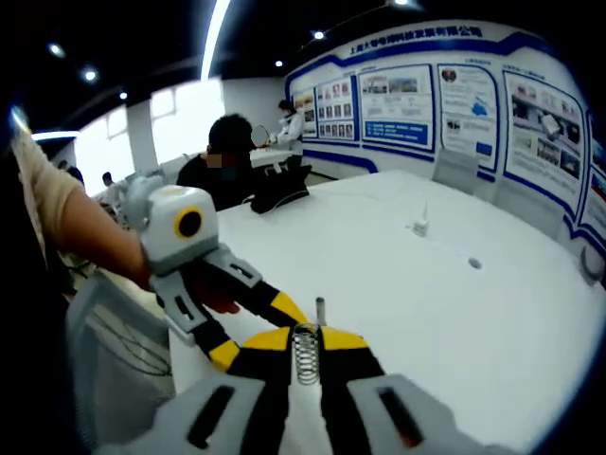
The camera's distance to the spot at pixel (325, 149) comes out to 3.53 m.
Looking through the camera, the spot at pixel (359, 118) is about 2.52 m away.
Along the camera's viewing axis, the spot at pixel (406, 97) is 1.71 m out.
The distance between the lens and the spot at pixel (413, 234) is 0.46 m.
The vector from the spot at pixel (325, 149) to the spot at pixel (413, 234) has a length of 3.47 m.
